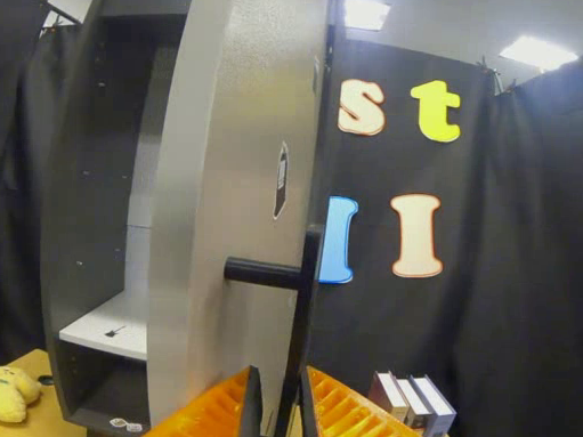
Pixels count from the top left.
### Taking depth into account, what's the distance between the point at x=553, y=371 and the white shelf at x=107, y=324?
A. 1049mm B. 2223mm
A

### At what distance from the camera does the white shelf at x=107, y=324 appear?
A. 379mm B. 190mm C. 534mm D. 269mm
C

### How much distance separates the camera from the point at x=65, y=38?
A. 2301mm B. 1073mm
B

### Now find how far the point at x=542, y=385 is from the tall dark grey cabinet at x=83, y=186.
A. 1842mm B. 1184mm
B

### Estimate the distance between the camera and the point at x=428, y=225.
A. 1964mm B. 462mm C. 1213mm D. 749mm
C

